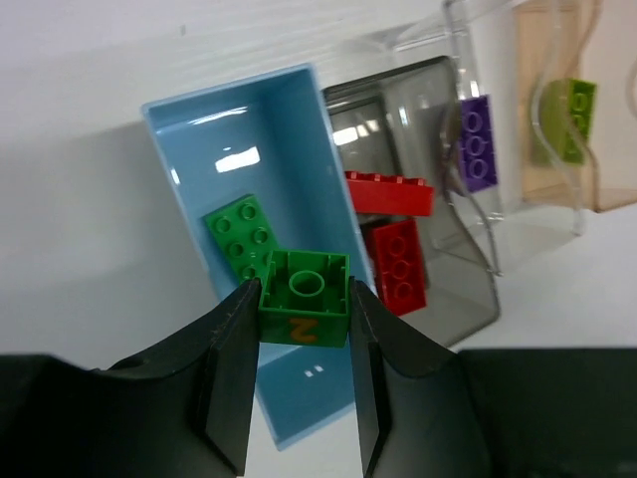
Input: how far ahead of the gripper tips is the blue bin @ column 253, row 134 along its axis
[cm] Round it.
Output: The approach-axis offset between the TCP and the blue bin @ column 253, row 134 is 11 centimetres.
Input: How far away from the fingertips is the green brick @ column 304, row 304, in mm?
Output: The green brick @ column 304, row 304 is located 10 millimetres from the end effector's fingertips.
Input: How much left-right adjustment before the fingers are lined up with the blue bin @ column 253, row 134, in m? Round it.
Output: Lining my fingers up with the blue bin @ column 253, row 134 takes a sideways move of 0.03 metres to the left.
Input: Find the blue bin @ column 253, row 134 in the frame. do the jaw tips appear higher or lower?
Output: In the frame, the jaw tips appear lower than the blue bin @ column 253, row 134.
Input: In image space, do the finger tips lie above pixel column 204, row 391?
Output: Yes.
